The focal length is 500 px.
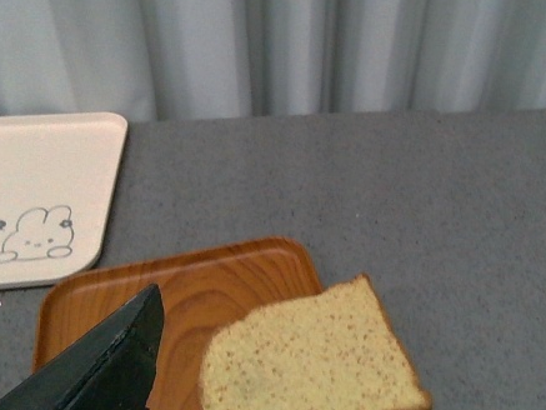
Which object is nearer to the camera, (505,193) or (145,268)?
(145,268)

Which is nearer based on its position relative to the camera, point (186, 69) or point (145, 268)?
point (145, 268)

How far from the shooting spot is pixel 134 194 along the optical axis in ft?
1.760

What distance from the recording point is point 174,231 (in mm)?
492

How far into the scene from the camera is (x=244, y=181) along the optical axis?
55.3 cm

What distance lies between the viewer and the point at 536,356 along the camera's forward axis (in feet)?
1.245

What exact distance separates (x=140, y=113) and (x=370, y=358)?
442 millimetres

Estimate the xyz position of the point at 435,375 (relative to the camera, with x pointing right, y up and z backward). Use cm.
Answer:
(12.3, -12.9, -37.0)

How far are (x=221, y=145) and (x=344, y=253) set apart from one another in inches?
8.90

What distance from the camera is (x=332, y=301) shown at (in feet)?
1.256

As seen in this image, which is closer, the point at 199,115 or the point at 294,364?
the point at 294,364

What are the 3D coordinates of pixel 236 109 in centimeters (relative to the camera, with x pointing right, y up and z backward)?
(-4.6, 12.5, -65.1)

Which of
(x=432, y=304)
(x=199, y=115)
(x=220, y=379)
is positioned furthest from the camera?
(x=199, y=115)

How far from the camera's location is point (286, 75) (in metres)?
0.640

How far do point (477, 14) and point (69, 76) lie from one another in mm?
498

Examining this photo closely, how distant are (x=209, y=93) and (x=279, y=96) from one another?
3.67 inches

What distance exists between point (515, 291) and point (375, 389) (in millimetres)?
185

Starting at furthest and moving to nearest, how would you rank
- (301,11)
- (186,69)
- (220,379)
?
1. (186,69)
2. (301,11)
3. (220,379)

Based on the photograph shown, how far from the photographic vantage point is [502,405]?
349mm

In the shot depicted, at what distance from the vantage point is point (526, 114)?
2.222 ft

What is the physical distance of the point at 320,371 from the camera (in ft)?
1.124

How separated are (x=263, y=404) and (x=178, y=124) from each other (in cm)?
41.1

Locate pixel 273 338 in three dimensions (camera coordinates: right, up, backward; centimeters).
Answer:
(0.0, -9.6, -36.7)
